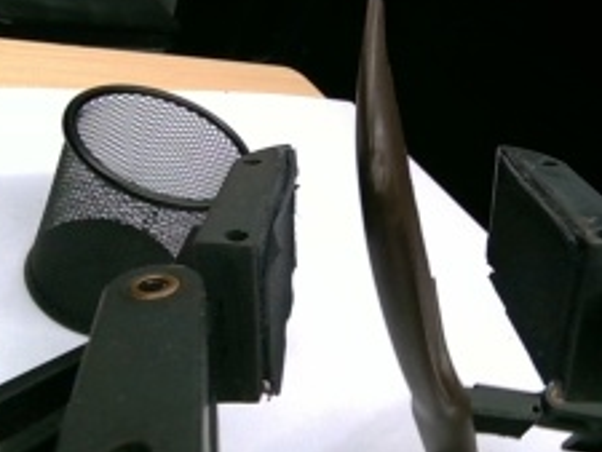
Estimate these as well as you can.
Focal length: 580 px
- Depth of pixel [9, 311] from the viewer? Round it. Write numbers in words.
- twenty-nine centimetres
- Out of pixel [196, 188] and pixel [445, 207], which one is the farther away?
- pixel [445, 207]
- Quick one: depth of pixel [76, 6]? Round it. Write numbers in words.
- one hundred two centimetres
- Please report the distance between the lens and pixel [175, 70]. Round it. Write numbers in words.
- fifty-eight centimetres
